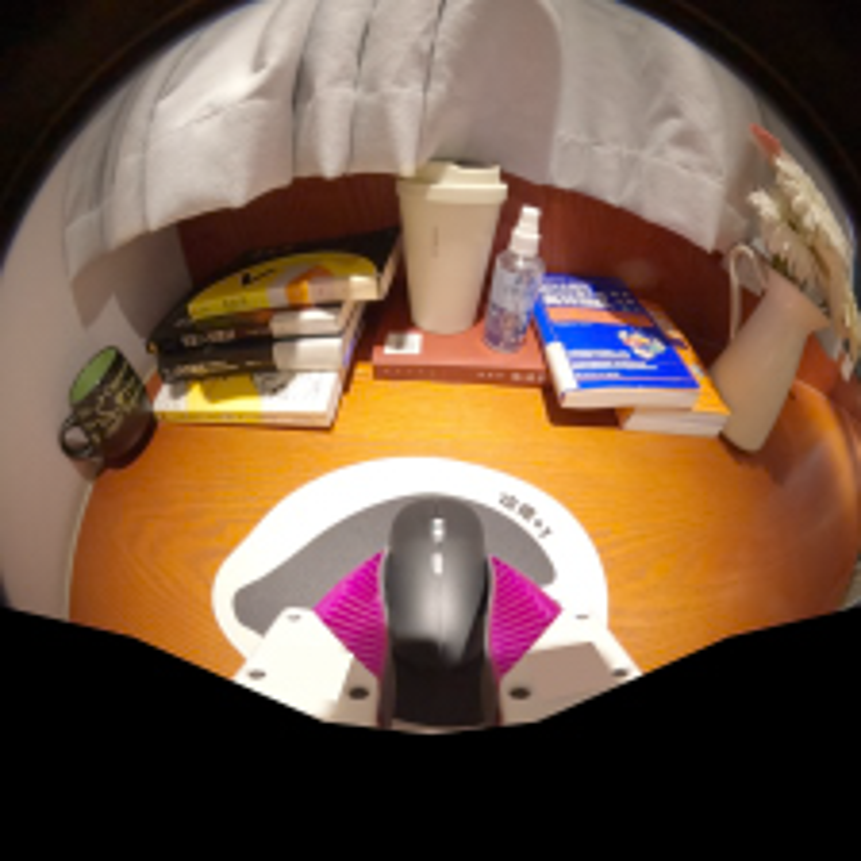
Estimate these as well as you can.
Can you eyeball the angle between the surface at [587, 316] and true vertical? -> 83°.
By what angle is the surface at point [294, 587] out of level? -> 0°.
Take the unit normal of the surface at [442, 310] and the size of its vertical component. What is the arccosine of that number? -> 87°.
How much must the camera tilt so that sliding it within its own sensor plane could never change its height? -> 39°.
